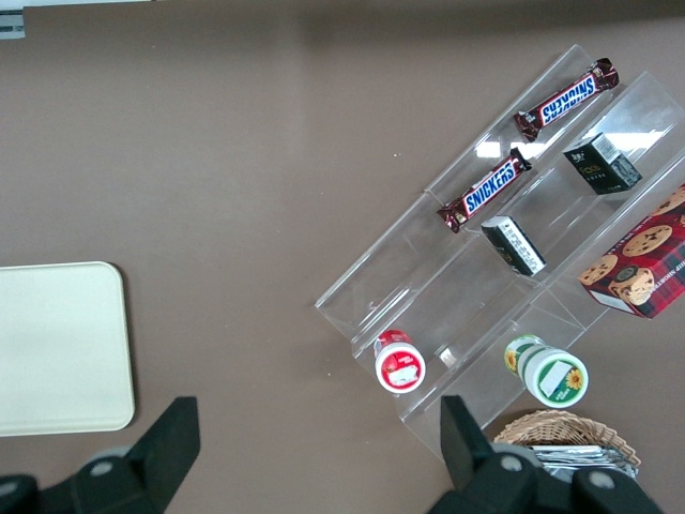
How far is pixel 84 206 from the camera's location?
609 millimetres

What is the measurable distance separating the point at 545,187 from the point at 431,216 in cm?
16.3

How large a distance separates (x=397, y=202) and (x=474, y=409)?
295 millimetres

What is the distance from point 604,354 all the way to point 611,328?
0.041m

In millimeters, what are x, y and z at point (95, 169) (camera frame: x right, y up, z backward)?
(-359, 119, -606)

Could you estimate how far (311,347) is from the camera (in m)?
0.629

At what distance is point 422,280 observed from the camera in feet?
2.031

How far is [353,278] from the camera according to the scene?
0.623 metres

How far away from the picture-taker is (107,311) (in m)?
0.617

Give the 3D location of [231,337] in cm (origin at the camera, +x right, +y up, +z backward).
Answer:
(-17.3, -12.4, -62.8)

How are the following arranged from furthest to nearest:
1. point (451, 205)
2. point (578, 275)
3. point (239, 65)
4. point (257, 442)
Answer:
point (257, 442) > point (239, 65) > point (451, 205) > point (578, 275)

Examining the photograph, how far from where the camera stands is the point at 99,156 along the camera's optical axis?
0.605 metres

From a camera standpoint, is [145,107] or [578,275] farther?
[145,107]

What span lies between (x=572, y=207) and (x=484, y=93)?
204 millimetres

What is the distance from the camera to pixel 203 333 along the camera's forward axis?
0.627 meters

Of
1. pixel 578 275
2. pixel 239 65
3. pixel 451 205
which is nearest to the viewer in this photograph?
pixel 578 275

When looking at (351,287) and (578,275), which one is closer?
(578,275)

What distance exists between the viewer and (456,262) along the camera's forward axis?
0.617m

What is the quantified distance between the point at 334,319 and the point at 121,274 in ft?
1.029

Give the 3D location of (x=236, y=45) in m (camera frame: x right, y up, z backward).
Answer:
(-0.157, 0.290, -0.594)

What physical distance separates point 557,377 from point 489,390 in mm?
162

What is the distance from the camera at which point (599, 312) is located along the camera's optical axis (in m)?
0.527

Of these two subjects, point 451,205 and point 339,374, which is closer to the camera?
point 451,205
